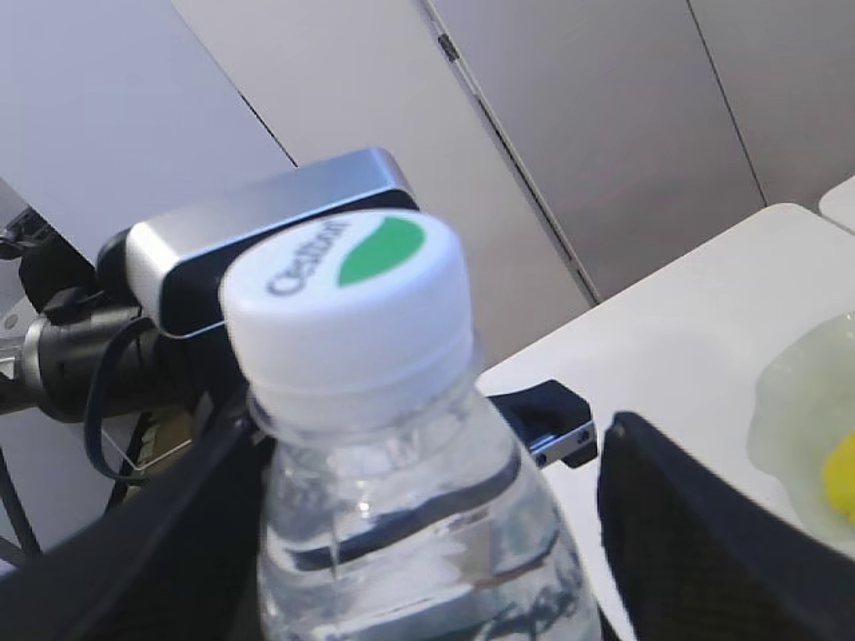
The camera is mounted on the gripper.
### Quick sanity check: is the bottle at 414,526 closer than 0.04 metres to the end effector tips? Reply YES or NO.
YES

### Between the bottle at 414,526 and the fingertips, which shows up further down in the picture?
the bottle at 414,526

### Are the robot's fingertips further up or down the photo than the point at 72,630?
up

